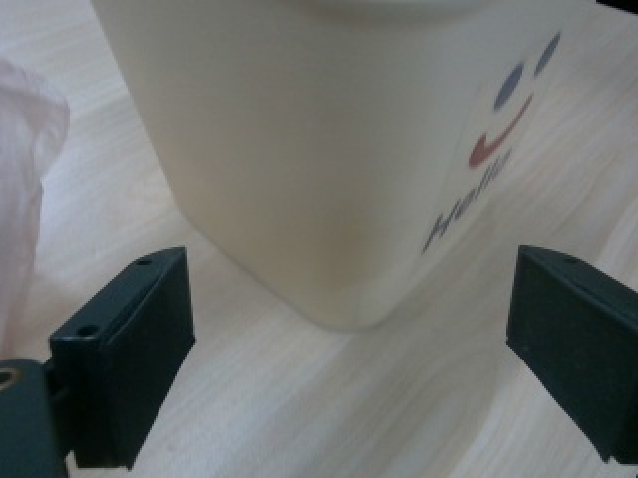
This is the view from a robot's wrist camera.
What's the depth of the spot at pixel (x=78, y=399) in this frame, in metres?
0.065 metres
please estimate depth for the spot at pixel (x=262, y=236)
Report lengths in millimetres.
174 millimetres
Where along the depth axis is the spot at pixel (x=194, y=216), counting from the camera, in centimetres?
22.1 centimetres
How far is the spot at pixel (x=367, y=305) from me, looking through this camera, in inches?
7.0 inches
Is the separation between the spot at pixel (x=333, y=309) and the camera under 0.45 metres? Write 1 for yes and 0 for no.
1
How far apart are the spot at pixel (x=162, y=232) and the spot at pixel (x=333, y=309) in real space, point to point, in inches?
4.2 inches
